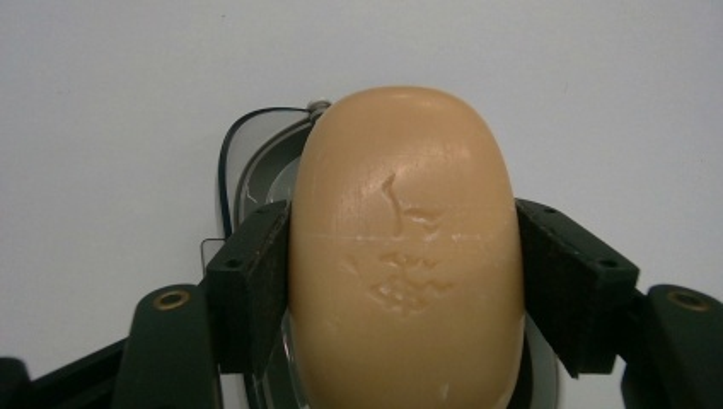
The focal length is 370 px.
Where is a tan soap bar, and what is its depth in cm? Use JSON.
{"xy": [408, 309], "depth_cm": 6.9}
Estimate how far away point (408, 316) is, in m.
0.069
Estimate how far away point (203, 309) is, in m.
0.063
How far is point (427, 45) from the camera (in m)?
0.229
